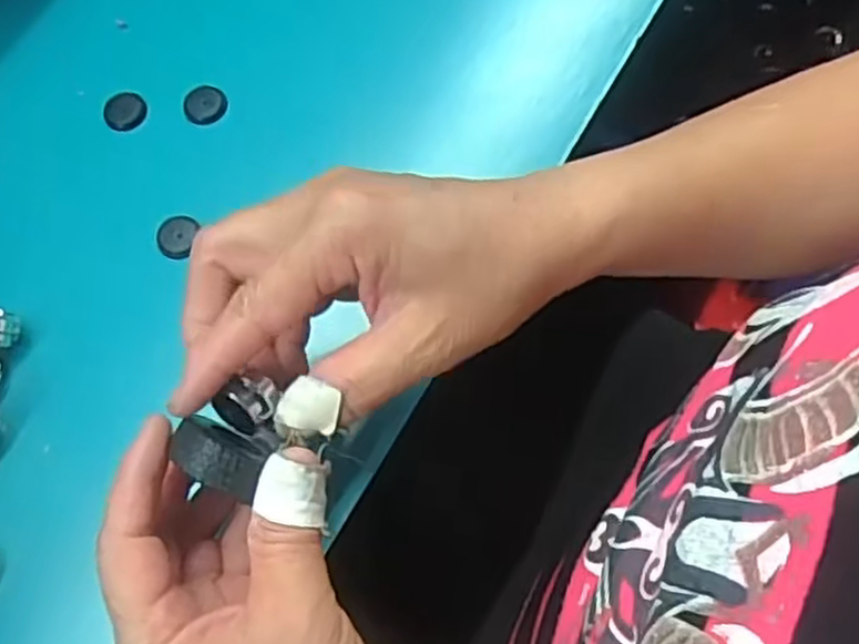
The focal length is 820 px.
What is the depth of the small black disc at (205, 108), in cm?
40.1
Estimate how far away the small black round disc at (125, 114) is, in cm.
40.5
